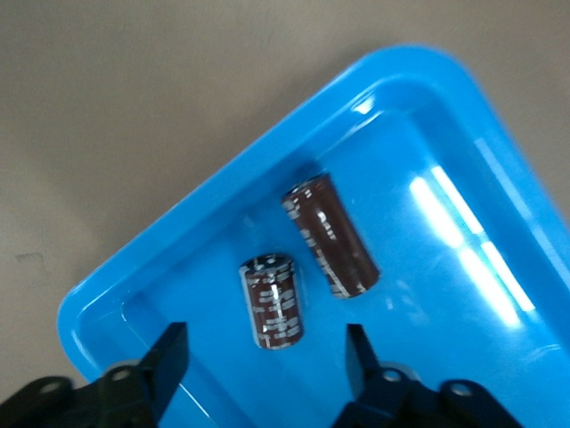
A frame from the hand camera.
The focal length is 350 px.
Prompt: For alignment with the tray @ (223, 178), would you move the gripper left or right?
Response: left

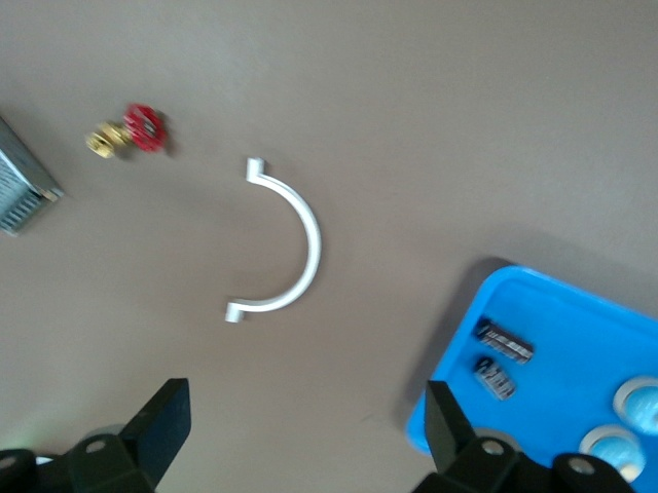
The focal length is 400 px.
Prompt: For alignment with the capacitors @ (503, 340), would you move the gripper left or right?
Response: right

